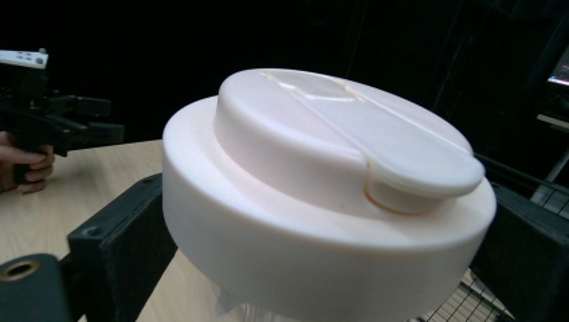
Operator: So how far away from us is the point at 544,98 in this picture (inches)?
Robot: That's 47.9 inches.
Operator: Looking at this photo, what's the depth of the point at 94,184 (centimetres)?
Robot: Approximately 42.3 centimetres.
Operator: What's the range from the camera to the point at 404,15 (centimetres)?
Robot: Maybe 145.6 centimetres.
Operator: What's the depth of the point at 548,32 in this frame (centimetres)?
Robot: I'd estimate 122.7 centimetres.
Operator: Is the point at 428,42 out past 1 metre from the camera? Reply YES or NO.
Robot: YES.
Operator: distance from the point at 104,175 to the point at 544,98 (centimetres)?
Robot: Close to 159.5 centimetres.
